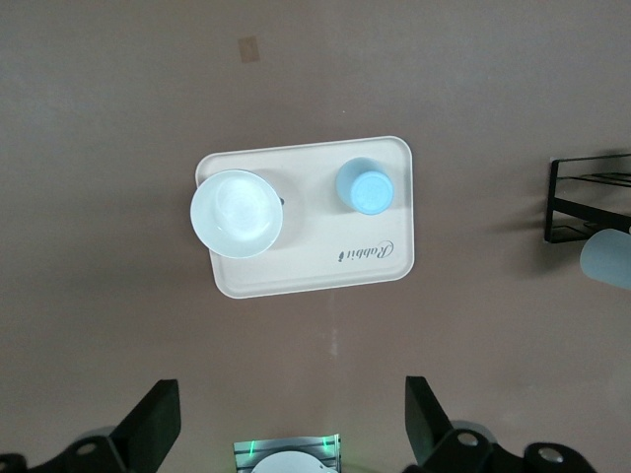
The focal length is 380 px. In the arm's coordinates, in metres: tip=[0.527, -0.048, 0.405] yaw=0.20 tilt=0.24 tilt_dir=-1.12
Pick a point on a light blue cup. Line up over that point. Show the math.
Light blue cup: at (365, 187)
Spot straight below the gripper: (292, 194)
Offset right in the picture ~ 0.090 m
Offset up in the picture ~ 0.022 m
Picture right, in the arm's axes = (cos(yaw), sin(yaw)) = (cos(0.20), sin(0.20)) = (0.980, 0.199)
Picture up, in the arm's axes = (-sin(yaw), cos(yaw)) = (-0.199, 0.980)
Move = offset right * picture right + offset up * picture up = 0.090 * (0.980, 0.199) + 0.022 * (-0.199, 0.980) = (0.084, 0.039) m
Target = tip + move = (0.527, -0.048) + (0.084, 0.039) = (0.611, -0.009) m
Distance to move = sqrt(0.084**2 + 0.039**2) = 0.093 m
Lined up before the move (within 0.02 m)? 0.093 >= 0.02, so no
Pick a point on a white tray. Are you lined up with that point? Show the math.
White tray: at (329, 245)
Spot straight below the gripper: (292, 194)
Offset right in the picture ~ 0.053 m
Offset up in the picture ~ -0.082 m
Picture right, in the arm's axes = (cos(yaw), sin(yaw)) = (cos(0.20), sin(0.20)) = (0.980, 0.199)
Picture up, in the arm's axes = (-sin(yaw), cos(yaw)) = (-0.199, 0.980)
Move = offset right * picture right + offset up * picture up = 0.053 * (0.980, 0.199) + (-0.082) * (-0.199, 0.980) = (0.068, -0.070) m
Target = tip + move = (0.527, -0.048) + (0.068, -0.070) = (0.595, -0.118) m
Distance to move = sqrt(0.068**2 + (-0.070)**2) = 0.098 m
Lined up (within 0.02 m)? 0.098 >= 0.02, so no
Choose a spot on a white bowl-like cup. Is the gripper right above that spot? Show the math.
White bowl-like cup: at (235, 206)
Spot straight below the gripper: (292, 194)
Offset right in the picture ~ -0.082 m
Offset up in the picture ~ -0.011 m
Picture right, in the arm's axes = (cos(yaw), sin(yaw)) = (cos(0.20), sin(0.20)) = (0.980, 0.199)
Picture up, in the arm's axes = (-sin(yaw), cos(yaw)) = (-0.199, 0.980)
Move = offset right * picture right + offset up * picture up = -0.082 * (0.980, 0.199) + (-0.011) * (-0.199, 0.980) = (-0.078, -0.027) m
Target = tip + move = (0.527, -0.048) + (-0.078, -0.027) = (0.449, -0.075) m
Distance to move = sqrt((-0.078)**2 + (-0.027)**2) = 0.083 m
Lined up (within 0.02 m)? 0.083 >= 0.02, so no
